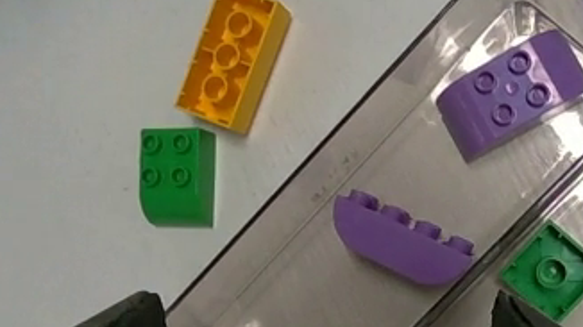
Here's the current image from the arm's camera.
Toward the purple brick at (532, 79), how far does the green brick at (179, 156) need to go in each camera direction: left/right, up/down, forward/back? Answer in centimetres. right 15.9 centimeters; up 2.8 centimeters; back 4.2 centimeters
Where is the orange-yellow brick at (242, 36) relative to the purple brick at (532, 79) in the image, left or right? left
quick one: in the image, would the orange-yellow brick at (242, 36) go down or up to get to the green brick at (179, 156)? down
Suppose the gripper extends 9 centimeters forward. Do the fingertips end up short of the point level with the orange-yellow brick at (242, 36)? yep
